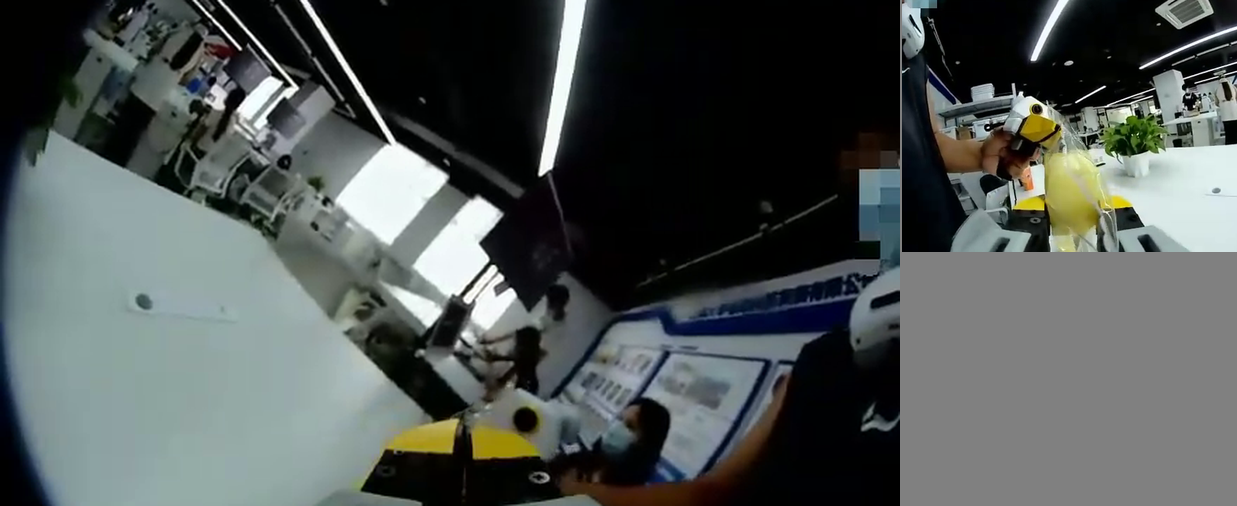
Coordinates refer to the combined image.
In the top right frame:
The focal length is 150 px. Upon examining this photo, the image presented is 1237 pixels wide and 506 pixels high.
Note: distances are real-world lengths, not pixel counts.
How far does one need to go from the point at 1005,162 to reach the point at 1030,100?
12.2 centimetres

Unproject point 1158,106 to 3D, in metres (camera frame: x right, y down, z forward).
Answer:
(3.652, -0.846, 5.150)

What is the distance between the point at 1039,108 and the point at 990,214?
110.8cm

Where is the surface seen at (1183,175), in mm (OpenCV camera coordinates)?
(522, 220, 482)

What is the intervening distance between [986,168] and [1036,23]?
98.72 inches

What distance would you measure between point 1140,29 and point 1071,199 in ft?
11.178

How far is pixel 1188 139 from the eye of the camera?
274.5 centimetres

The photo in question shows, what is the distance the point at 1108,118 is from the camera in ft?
18.912

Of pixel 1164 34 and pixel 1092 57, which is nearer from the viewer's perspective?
pixel 1164 34

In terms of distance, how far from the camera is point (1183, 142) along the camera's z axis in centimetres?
289.7

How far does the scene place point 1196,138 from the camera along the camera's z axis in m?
2.111

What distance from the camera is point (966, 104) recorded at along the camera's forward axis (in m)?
1.818

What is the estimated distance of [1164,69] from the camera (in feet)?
15.007

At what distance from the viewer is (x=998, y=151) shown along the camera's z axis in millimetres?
239

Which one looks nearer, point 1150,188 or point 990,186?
point 1150,188

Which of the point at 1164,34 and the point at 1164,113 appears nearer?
the point at 1164,34

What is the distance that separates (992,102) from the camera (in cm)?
205.9
